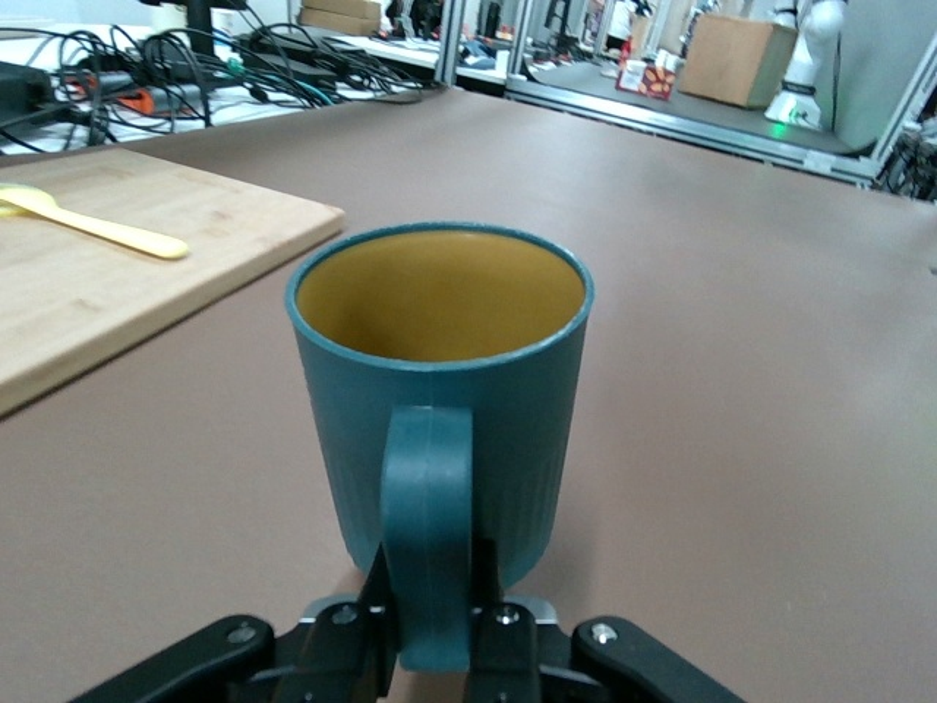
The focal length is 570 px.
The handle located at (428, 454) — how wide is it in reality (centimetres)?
1.7cm

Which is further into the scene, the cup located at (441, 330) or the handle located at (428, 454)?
the cup

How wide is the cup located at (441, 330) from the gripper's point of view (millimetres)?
65mm

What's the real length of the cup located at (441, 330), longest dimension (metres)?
0.109m

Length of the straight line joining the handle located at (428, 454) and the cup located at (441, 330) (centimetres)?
8.2cm

